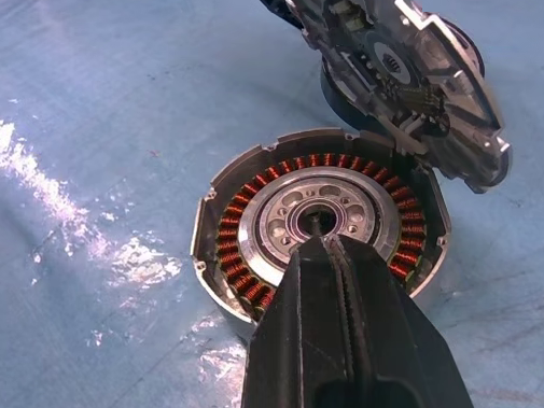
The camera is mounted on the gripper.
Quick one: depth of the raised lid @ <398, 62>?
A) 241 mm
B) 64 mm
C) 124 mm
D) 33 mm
C
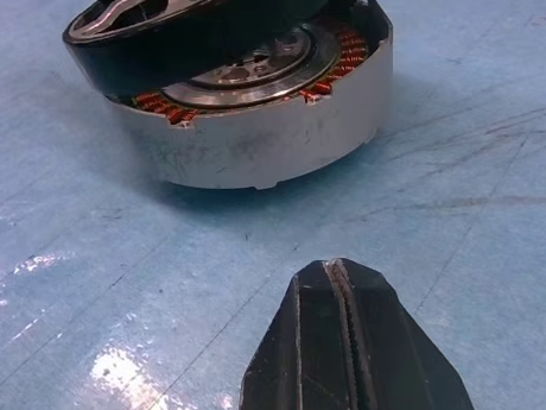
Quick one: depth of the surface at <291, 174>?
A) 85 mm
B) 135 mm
B
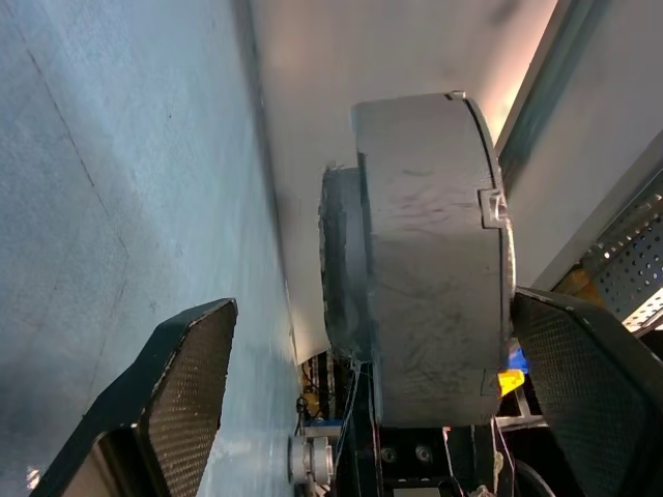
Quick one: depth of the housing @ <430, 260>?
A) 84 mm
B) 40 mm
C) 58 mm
A
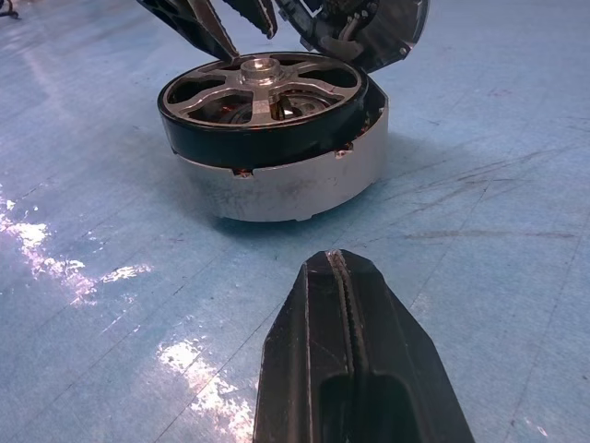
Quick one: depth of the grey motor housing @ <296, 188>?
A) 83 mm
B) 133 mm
B
